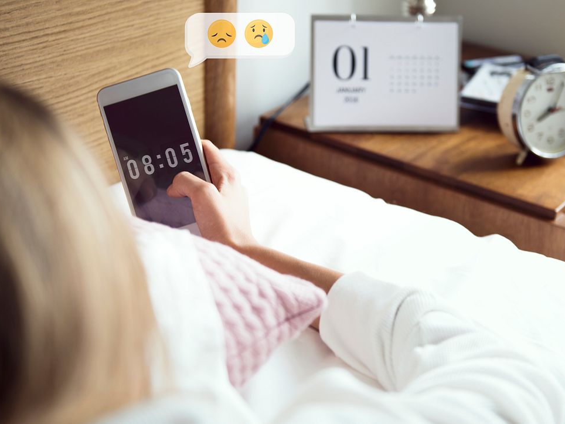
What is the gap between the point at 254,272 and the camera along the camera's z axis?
15.9 inches

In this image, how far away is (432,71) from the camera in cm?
103

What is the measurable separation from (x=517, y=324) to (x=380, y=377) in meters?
0.17

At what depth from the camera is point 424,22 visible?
102 centimetres

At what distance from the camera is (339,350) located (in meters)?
0.52

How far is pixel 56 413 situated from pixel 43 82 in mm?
545

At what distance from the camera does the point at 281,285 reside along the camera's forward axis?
0.40 meters

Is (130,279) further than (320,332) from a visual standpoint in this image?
No

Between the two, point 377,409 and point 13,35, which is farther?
point 13,35

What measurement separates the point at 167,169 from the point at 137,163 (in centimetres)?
3

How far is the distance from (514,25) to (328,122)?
0.62 metres

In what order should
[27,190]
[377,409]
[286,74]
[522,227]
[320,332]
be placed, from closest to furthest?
[27,190] → [377,409] → [320,332] → [522,227] → [286,74]

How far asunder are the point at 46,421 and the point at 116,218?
91 mm

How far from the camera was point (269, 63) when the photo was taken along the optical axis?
1.16 m

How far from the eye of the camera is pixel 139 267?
0.28 meters

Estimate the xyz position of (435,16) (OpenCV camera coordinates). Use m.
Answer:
(0.26, -0.33, 1.01)

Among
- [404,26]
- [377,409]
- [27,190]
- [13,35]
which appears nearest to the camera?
[27,190]

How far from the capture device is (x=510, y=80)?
94 centimetres

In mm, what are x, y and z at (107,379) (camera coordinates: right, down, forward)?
(-76, 73, 259)

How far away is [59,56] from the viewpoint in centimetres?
71

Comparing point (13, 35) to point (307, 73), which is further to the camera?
point (307, 73)

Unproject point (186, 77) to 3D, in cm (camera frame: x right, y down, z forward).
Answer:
(-15, -21, 91)

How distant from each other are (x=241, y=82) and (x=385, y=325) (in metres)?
0.75
